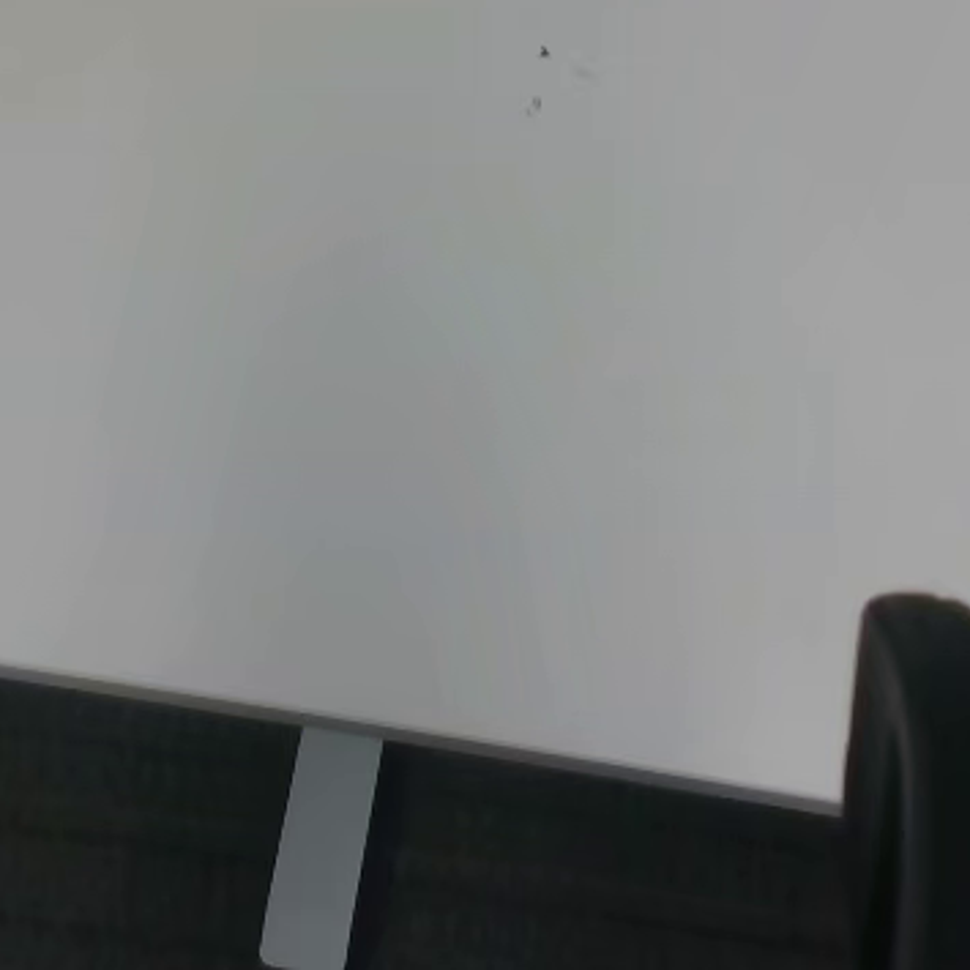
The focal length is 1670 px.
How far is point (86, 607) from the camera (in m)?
0.491
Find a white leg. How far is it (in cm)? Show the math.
Position in the image: (318, 862)
Edges: (280, 845), (361, 859)
Size in pixels = sqrt((361 - 280)^2 + (859 - 845)^2) = 82 px
Actual size: about 5.5 cm
Distance from the camera = focal length * actual size / size in pixels = 1670 * 5.5 / 82 = 112.0 cm
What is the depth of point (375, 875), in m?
1.130
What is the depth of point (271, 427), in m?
0.516
